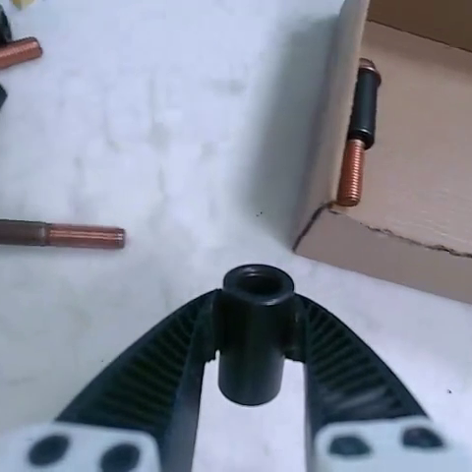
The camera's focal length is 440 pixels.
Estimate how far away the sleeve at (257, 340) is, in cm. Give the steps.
Actual size ≈ 4.1 cm
Opposite edges: (257, 265), (257, 405)
Size in the image = 405 − 265 = 140 px
Depth = focal length × actual size ÷ size in the image = 440 × 4.1 ÷ 140 = 12.9 cm
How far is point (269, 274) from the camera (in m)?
0.130
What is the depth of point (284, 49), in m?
0.235
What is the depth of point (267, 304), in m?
0.116
